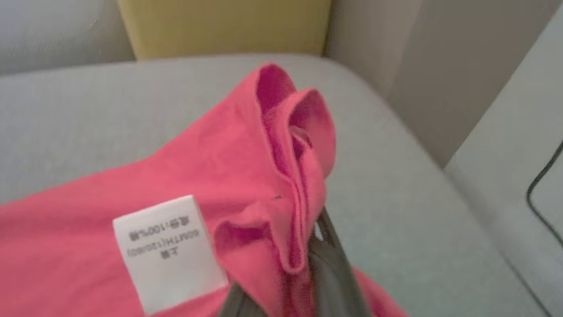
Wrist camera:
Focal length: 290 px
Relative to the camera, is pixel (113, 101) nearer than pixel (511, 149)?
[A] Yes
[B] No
A
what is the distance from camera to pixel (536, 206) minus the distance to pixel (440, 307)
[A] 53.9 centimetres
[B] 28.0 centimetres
B
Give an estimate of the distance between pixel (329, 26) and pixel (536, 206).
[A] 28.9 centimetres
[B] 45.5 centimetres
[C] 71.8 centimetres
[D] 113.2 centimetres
B
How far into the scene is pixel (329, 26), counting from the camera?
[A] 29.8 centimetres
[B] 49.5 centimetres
B
